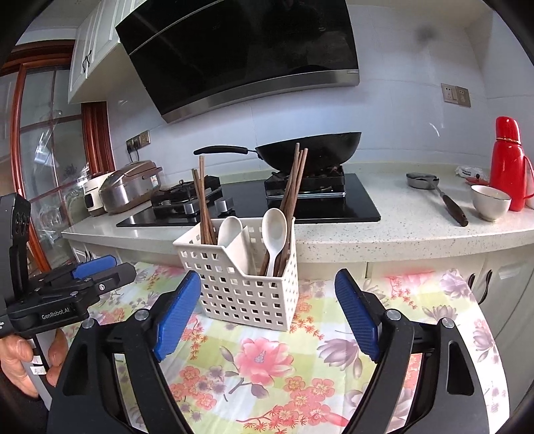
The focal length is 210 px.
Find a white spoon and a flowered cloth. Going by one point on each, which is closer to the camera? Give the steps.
White spoon: at (273, 223), depth ≈ 26.0 cm
Flowered cloth: at (234, 379), depth ≈ 20.0 cm
Comparison: 20.0 < 26.0
Closer: flowered cloth
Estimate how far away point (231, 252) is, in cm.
25.3
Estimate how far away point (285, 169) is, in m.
0.520
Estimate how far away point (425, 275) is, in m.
0.290
